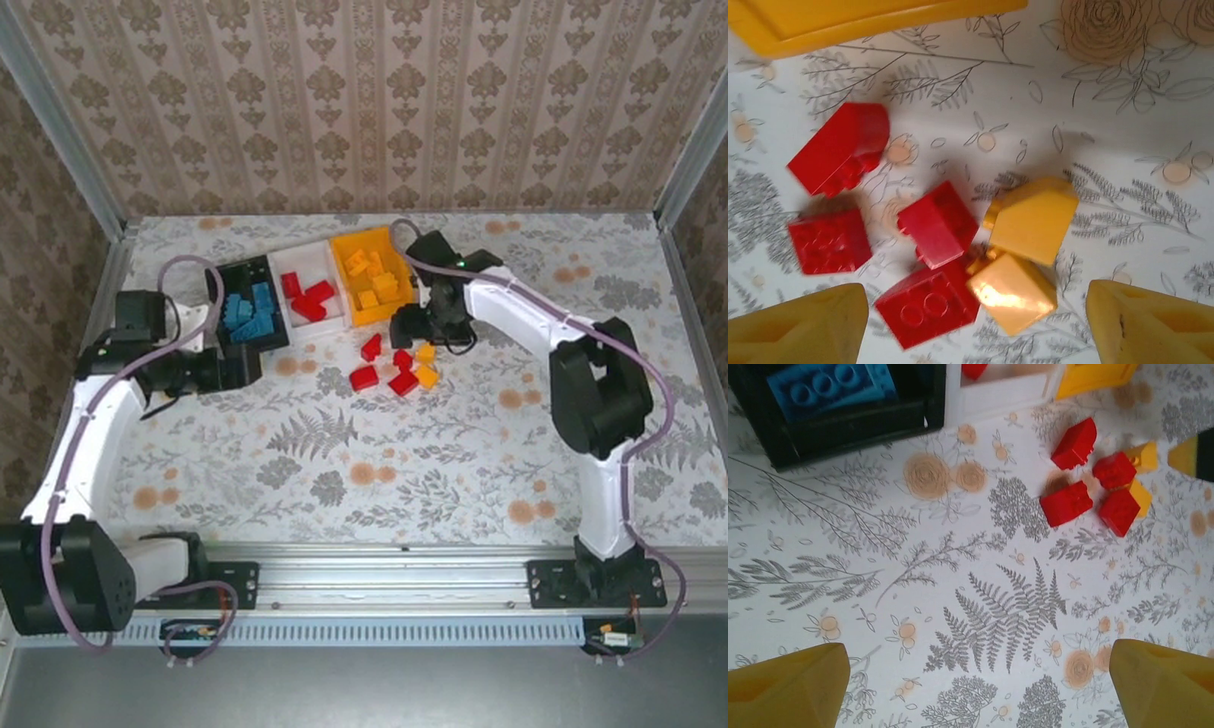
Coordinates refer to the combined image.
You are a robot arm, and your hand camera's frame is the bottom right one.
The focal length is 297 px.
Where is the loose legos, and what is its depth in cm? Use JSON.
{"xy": [1067, 504], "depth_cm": 29.4}
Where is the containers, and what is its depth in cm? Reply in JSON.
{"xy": [842, 428], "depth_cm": 18.7}
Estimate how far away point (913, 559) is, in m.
0.243
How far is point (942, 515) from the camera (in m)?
0.256
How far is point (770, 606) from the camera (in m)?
0.199
